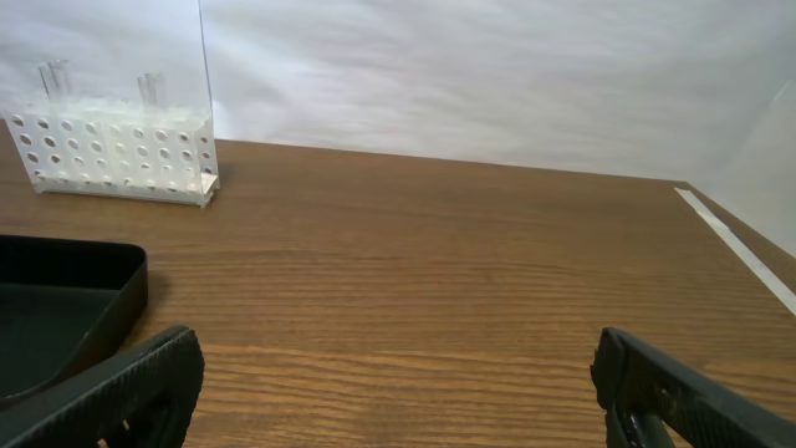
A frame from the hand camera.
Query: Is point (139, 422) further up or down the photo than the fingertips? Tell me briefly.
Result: Point (139, 422) is further down in the photo.
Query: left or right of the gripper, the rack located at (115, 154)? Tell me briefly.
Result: To reach the rack located at (115, 154), the hand has to go left.
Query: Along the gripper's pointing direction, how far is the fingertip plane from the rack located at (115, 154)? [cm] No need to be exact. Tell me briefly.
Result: The along-axis distance from the fingertips to the rack located at (115, 154) works out to 30cm.
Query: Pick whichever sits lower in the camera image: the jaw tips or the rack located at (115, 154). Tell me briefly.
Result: The jaw tips are lower in the camera image.
